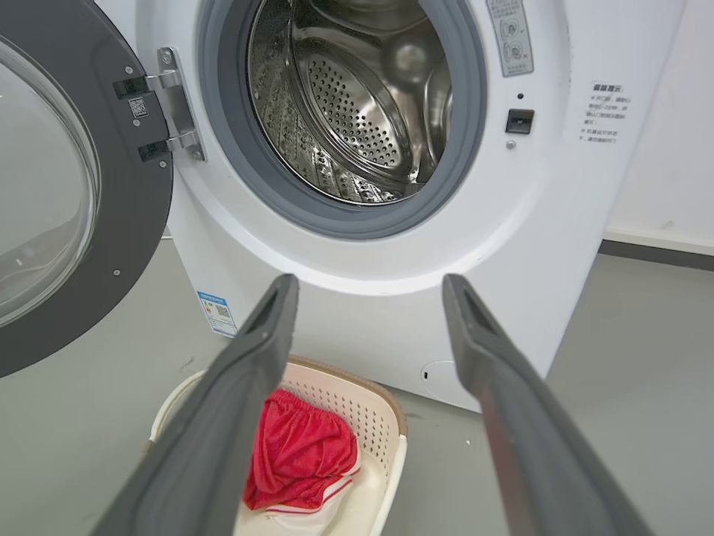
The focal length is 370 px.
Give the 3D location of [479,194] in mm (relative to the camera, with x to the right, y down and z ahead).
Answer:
(133, -81, 399)

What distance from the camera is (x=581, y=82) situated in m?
0.29

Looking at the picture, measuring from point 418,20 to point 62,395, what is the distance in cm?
96.6

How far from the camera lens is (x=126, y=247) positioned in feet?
1.55

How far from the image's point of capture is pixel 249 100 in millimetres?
520

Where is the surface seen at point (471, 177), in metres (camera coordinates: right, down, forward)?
(0.123, -0.098, 0.393)

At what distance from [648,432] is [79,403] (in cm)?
101.6

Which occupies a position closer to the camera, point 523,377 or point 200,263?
point 523,377

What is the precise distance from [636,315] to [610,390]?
238 millimetres

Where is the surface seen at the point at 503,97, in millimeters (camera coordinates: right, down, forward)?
(135, -159, 336)

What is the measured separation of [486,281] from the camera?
436mm

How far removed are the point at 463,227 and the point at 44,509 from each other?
742 millimetres

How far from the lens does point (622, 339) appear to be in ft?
2.42

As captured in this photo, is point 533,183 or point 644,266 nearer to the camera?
point 533,183

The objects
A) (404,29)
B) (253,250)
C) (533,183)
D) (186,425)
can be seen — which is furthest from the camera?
(404,29)

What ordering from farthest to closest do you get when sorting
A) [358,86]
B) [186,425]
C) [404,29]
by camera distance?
[358,86] > [404,29] > [186,425]

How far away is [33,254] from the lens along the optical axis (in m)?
0.40

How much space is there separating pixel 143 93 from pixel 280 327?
1.539 ft

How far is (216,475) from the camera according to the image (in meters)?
0.06

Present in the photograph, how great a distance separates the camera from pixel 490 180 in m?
0.39

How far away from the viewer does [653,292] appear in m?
0.84
